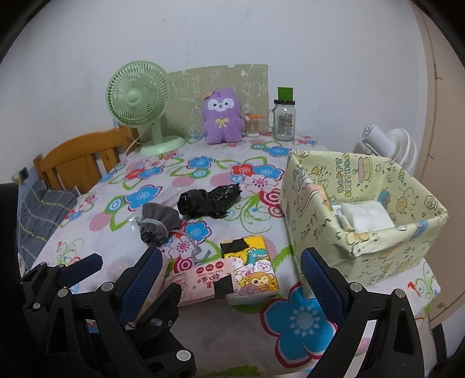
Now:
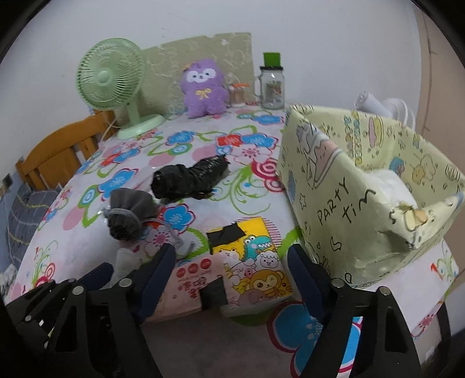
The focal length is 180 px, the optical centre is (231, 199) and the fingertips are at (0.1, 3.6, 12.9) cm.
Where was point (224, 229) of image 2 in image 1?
[233, 242]
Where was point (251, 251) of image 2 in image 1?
[252, 259]
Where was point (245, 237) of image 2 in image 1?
[248, 249]
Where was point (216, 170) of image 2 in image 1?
[230, 196]
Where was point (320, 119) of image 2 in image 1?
[315, 161]
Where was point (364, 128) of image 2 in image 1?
[353, 167]
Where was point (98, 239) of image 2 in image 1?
[127, 241]
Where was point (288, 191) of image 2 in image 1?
[286, 217]
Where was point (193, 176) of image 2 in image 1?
[212, 200]
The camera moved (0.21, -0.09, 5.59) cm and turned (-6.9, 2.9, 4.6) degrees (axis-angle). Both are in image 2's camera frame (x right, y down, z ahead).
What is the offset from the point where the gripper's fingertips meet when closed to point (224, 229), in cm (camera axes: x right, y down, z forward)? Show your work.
In image 1: (233, 242)
Lens distortion: small
With the camera's turn undone = (233, 242) rotated by (6.9, -2.9, -4.6) degrees = (226, 220)
Parallax in y = 220 - 229 = -9 px, too small to triangulate
Depth by eye: about 15.0 cm
Right of the camera = (x - centre x) * depth / focal length = (224 - 231) * 15.0 / 180 = -0.6 cm
Down from the camera = (y - centre y) * depth / focal length = (229 - 199) * 15.0 / 180 = 2.5 cm
From the fingertips = (right, down, depth) - fingertips = (-0.6, 2.5, 15.0) - (0.1, 3.6, 12.9) = (-0.7, -1.1, 2.1) cm
Between the fingers? no
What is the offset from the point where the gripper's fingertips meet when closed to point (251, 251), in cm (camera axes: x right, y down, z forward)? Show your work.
In image 1: (252, 259)
Lens distortion: too large to triangulate
Depth by eye: about 13.0 cm
Right of the camera: about 1.6 cm
Down from the camera: about 3.9 cm
From the fingertips = (right, down, depth) - fingertips = (1.6, 3.9, 13.0) - (0.1, 3.6, 12.9) = (1.5, 0.3, 0.1) cm
Between the fingers? yes
